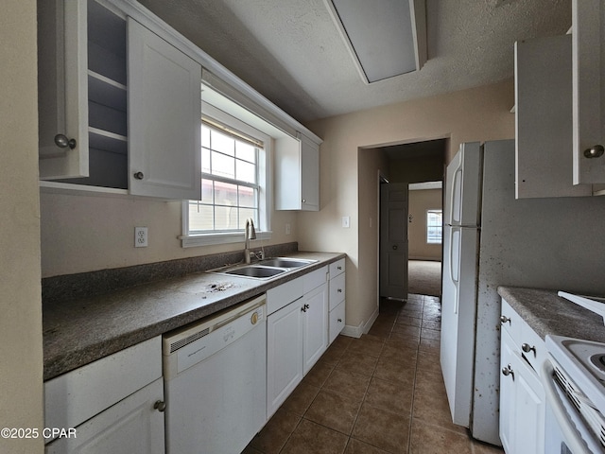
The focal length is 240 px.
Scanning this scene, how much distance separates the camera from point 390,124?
8.14ft

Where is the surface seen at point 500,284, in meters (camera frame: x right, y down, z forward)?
(1.12, 0.32, 1.34)

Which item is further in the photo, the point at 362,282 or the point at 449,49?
the point at 362,282

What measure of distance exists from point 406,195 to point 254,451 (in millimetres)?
3629

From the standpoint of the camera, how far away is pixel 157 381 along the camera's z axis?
819 mm

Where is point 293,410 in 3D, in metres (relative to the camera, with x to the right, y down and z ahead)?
(-0.06, 1.25, 1.60)

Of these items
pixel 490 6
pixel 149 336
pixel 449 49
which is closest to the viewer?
pixel 149 336

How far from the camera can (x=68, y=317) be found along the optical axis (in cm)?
84

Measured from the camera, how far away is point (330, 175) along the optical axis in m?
2.77

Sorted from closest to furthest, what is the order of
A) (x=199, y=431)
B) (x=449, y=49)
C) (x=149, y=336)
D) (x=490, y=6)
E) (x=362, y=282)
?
(x=149, y=336)
(x=199, y=431)
(x=490, y=6)
(x=449, y=49)
(x=362, y=282)

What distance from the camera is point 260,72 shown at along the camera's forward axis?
1.90m

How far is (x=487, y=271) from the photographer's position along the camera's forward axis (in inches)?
53.6

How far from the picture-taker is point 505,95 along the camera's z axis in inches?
80.3

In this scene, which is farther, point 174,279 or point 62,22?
point 174,279

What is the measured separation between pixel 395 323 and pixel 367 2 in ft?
10.2

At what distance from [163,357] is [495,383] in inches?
68.7

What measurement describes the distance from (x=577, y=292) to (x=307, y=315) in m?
1.54

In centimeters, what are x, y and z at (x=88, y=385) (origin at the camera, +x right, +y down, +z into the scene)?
(-59, 43, 64)

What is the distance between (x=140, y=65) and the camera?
42.0 inches

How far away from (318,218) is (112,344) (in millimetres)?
2307

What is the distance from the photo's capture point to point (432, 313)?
3.31 meters

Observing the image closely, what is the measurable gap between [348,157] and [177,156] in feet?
6.22

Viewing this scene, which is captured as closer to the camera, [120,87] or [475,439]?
[120,87]
